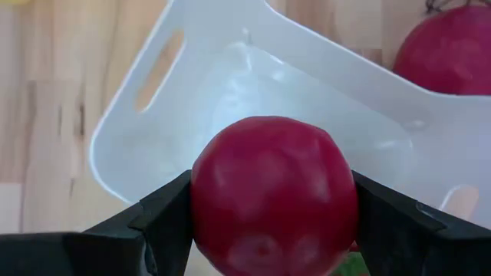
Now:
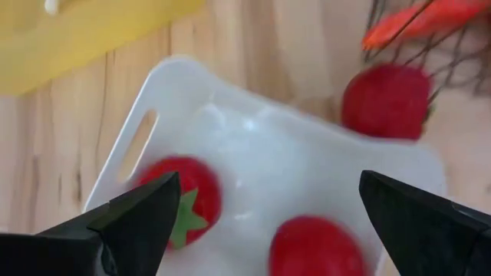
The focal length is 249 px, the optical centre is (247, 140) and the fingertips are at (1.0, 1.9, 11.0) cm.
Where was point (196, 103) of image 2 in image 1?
[227, 39]
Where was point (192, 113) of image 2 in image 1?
[221, 50]
